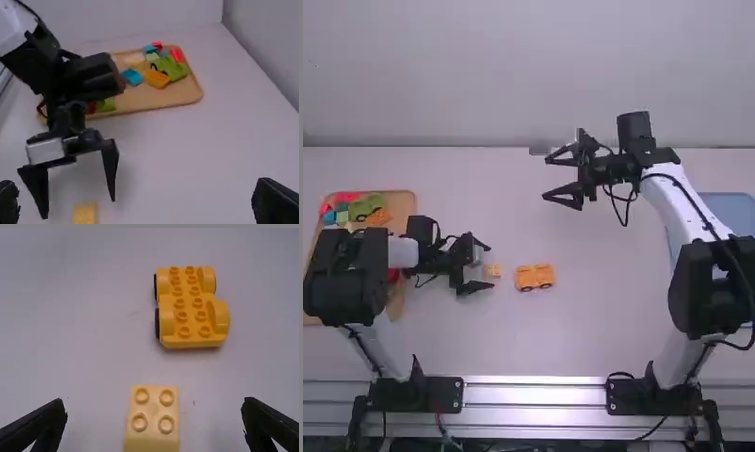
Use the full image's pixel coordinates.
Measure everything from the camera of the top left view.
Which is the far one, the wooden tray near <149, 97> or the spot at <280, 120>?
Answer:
wooden tray near <149, 97>
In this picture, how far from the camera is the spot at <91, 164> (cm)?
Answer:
45.2
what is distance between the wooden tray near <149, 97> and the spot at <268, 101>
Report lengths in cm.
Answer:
25.8
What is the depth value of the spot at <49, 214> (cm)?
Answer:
38.6
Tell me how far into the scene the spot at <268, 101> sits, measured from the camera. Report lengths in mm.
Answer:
543
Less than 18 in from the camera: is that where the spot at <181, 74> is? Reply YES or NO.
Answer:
NO.
